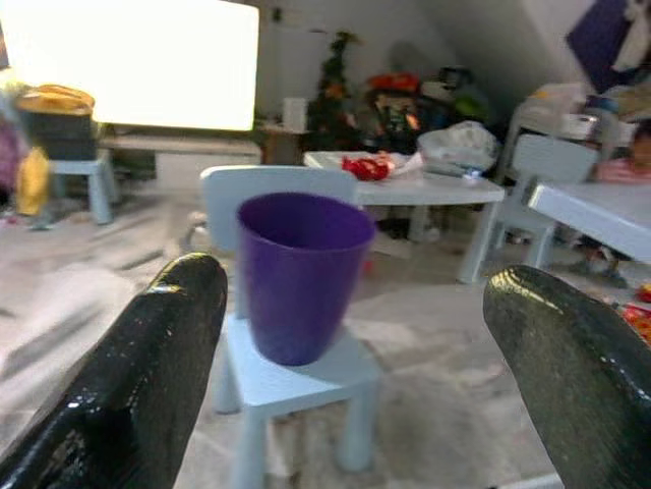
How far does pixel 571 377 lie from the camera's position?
71 millimetres

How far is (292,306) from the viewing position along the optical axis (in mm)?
822

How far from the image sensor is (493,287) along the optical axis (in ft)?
0.33

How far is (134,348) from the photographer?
61mm

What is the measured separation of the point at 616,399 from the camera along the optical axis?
0.202ft

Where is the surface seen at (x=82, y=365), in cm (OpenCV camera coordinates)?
(-3.5, 1.8, 5.8)

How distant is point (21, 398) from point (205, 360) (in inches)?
51.33

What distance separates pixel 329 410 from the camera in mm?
1166

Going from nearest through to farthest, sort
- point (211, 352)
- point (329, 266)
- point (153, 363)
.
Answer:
1. point (153, 363)
2. point (211, 352)
3. point (329, 266)

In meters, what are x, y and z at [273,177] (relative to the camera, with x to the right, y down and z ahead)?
(-0.125, -0.146, 0.947)

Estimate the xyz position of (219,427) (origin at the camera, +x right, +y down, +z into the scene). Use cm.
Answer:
(-28.1, 48.1, 106.3)

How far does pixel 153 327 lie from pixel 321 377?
86.5 centimetres

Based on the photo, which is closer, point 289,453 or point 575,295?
point 575,295

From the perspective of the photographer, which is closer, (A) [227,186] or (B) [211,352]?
(B) [211,352]

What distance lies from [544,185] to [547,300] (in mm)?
707

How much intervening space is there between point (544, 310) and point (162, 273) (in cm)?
7.8

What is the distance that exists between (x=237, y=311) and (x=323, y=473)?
445mm

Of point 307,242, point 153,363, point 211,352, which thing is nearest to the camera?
point 153,363

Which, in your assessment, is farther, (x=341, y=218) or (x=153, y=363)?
(x=341, y=218)

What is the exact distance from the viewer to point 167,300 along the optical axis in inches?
2.86

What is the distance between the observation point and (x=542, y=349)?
0.08m

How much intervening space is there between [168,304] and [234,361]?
87.5 cm

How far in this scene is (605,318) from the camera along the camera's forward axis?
0.229ft
